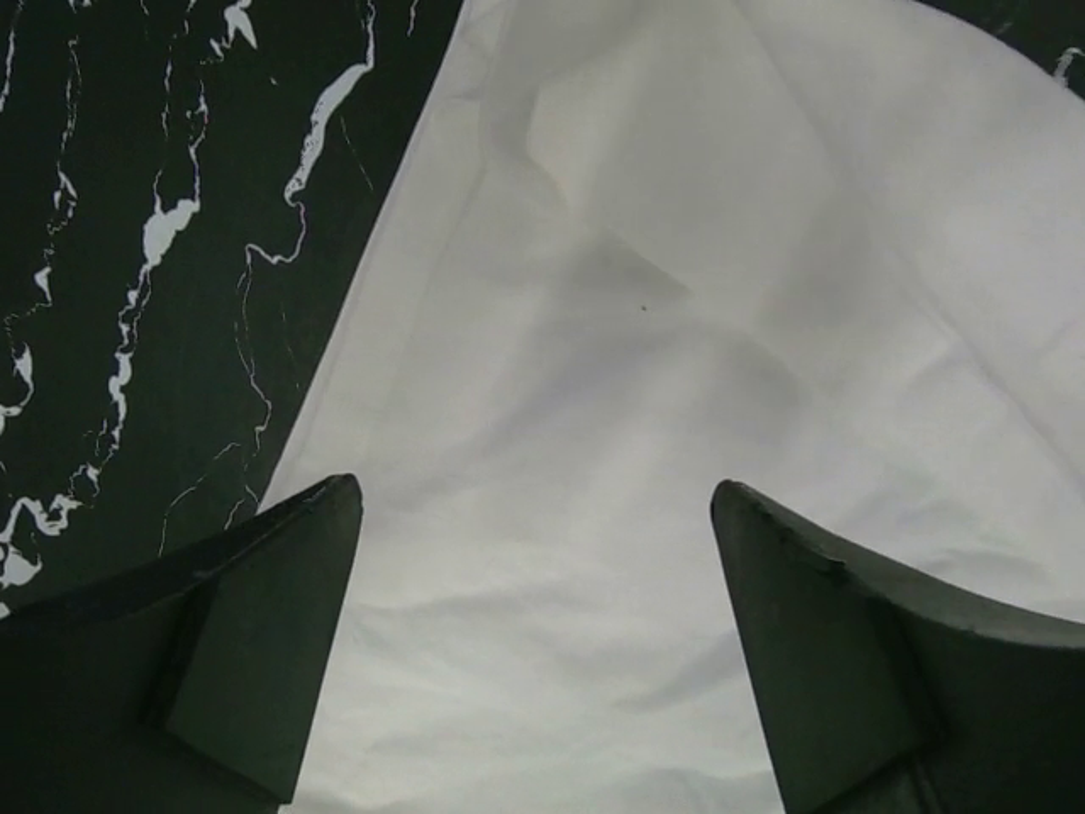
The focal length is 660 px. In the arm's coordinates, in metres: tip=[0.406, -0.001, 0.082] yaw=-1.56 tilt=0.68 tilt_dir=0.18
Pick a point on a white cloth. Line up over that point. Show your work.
White cloth: at (695, 245)
Spot straight below the gripper: (567, 433)
Gap right in the image ≈ 0.037 m
Gap up in the image ≈ 0.059 m
Image right, in the arm's axes = (cos(yaw), sin(yaw)) = (cos(-1.56), sin(-1.56)) = (0.011, -1.000)
Image up, in the arm's axes = (-sin(yaw), cos(yaw)) = (1.000, 0.011)
Move = gap right × image right + gap up × image up = 0.037 × (0.011, -1.000) + 0.059 × (1.000, 0.011) = (0.059, -0.036) m
Goal = tip + move = (0.406, -0.001) + (0.059, -0.036) = (0.465, -0.037) m
Length of the move = √(0.059² + (-0.036)²) = 0.069 m
Lined up before moving (within 0.02 m)? 0.069 ≥ 0.02, so no
